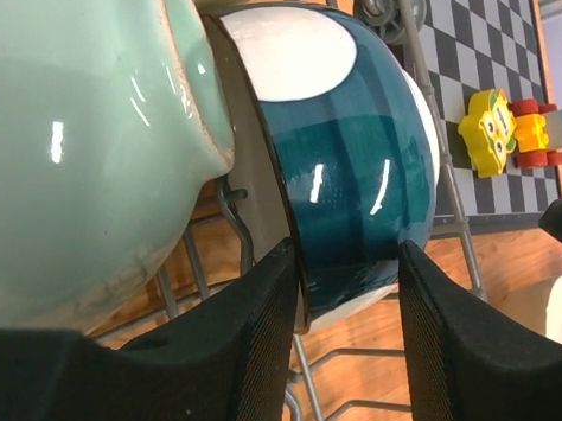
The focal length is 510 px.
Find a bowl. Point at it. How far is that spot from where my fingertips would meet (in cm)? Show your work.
Where the fingertips would meet: at (346, 250), depth ≈ 14.9 cm
Bowl: at (334, 170), depth ≈ 13.0 cm
Forward = object depth - fingertip depth = 13.0 - 14.9 = -1.9 cm
Right of the fingertips ≈ -0.3 cm
Down from the fingertips ≈ -2.3 cm
Distance = √(forward² + right² + down²) = √((-1.9)² + (-0.3)² + (-2.3)²) = 3.0 cm
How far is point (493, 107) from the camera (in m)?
0.409
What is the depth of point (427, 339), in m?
0.082
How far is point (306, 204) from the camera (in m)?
0.127
